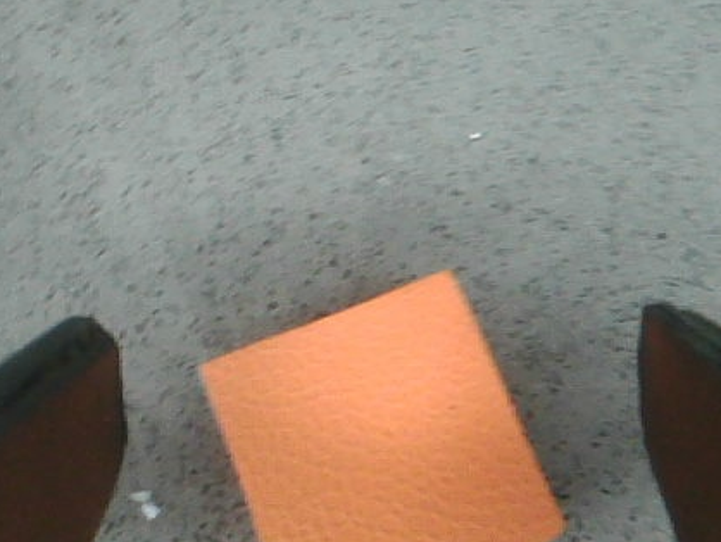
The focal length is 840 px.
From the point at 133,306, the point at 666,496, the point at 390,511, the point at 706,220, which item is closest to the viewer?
the point at 666,496

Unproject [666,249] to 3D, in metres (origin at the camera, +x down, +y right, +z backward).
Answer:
(-0.007, 0.095, -0.263)

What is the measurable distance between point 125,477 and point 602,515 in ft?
0.419

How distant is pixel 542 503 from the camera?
6.92 inches

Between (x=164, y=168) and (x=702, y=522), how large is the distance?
0.200 metres

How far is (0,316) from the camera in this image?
0.244m

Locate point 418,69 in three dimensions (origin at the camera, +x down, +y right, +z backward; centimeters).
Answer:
(-6.8, 2.0, -28.0)

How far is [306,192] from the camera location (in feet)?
0.862

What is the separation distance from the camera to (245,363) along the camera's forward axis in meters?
0.182

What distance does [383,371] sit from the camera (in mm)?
183

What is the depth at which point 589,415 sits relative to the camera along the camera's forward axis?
24.5cm

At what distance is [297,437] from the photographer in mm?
177

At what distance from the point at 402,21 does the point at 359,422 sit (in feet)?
0.522

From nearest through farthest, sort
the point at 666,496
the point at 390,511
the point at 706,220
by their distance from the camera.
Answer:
the point at 666,496
the point at 390,511
the point at 706,220

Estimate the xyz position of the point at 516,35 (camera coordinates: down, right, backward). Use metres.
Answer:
(-0.082, 0.054, -0.287)

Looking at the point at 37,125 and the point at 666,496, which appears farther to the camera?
the point at 37,125

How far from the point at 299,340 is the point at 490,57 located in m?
0.144

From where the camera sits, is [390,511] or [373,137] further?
[373,137]

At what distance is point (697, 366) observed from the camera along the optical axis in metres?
0.098

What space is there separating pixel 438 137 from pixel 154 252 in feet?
0.316

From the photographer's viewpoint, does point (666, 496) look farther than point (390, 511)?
No

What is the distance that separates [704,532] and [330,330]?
0.099 meters

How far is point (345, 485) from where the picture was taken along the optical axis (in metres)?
0.175
